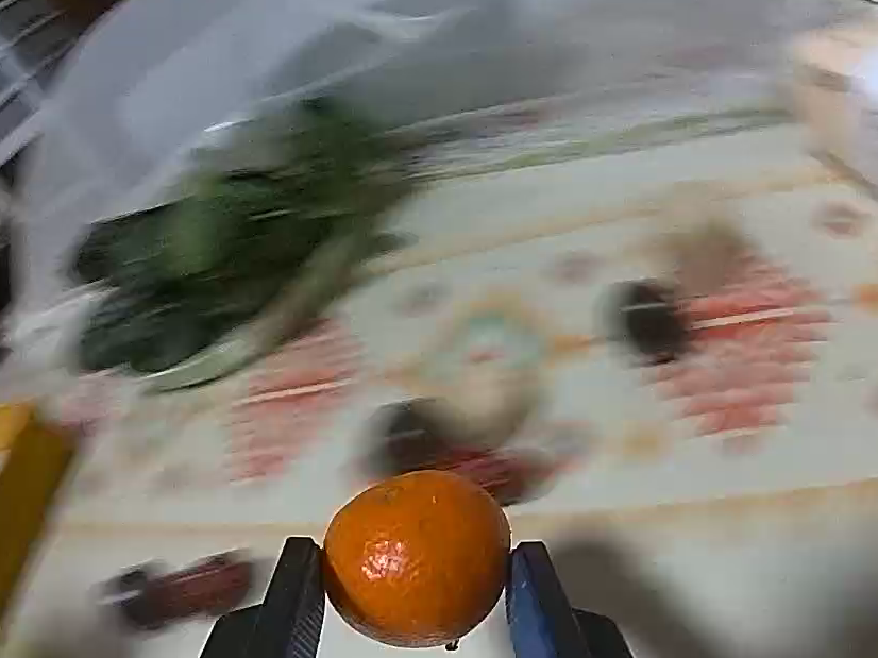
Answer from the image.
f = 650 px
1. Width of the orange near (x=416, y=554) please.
I'd say 3.3 cm.
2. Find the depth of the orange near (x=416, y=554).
11.1 cm or so.
